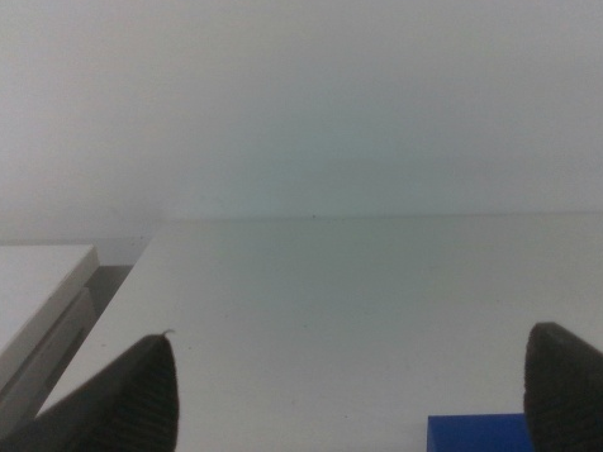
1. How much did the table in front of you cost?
Can't tell from the photo.
2. Is the tool tip left of the blue cube at (482, 432)?
yes
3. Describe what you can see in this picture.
A mostly bare, pale tabletop stands against a plain light wall, with dark gripper fingers at the lower corners, part of a blue object at the bottom edge and another pale surface at the left.
4. how far do I still have to push forward to be even with the blue cube at (482, 432)
about 5.6 inches
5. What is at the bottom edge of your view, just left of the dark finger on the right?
It is a blue, straight-edged object, possibly a block or box, only partly in view.
